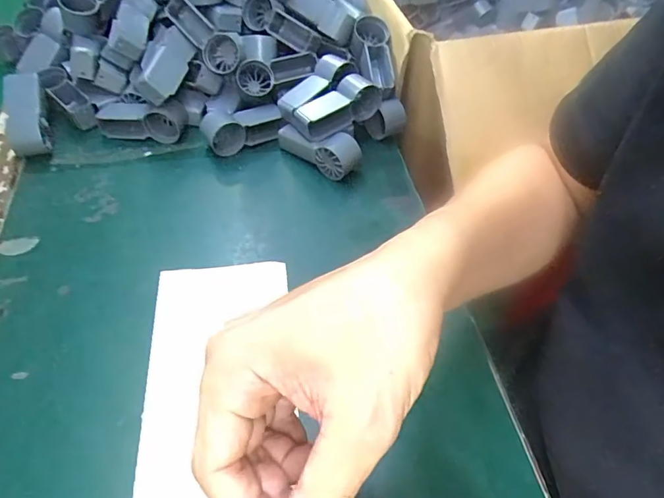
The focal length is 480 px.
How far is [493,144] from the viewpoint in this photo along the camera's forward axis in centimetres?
49.7

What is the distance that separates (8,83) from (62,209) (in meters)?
0.170

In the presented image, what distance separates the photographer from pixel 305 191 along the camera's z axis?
0.495 m

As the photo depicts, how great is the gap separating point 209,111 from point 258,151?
7.7cm

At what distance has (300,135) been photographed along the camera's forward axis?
1.653ft

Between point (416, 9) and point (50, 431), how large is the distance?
890 millimetres

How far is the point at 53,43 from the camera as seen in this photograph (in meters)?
0.584

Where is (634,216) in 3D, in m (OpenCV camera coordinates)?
(0.176, -0.019, 0.281)

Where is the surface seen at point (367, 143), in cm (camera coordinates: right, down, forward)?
(4.0, -11.6, 53.3)

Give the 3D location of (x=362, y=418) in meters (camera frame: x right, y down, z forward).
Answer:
(0.011, 0.061, 0.173)

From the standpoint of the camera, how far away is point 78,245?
44.2 cm

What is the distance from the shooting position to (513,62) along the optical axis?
18.93 inches

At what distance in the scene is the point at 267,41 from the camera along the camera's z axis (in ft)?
1.758

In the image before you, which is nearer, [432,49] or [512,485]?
[512,485]

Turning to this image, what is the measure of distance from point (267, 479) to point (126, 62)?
49.7 centimetres

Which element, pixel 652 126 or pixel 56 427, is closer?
pixel 652 126

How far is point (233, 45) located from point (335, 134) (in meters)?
0.166

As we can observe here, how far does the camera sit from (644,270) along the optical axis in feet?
0.922

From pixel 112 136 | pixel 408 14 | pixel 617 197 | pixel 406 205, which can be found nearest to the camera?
pixel 617 197

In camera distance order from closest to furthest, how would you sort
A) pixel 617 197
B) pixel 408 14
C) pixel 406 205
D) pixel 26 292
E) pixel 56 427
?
1. pixel 617 197
2. pixel 56 427
3. pixel 26 292
4. pixel 406 205
5. pixel 408 14

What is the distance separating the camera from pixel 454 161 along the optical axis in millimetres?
498

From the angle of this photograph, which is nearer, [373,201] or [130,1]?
[373,201]

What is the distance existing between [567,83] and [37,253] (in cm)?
53.3
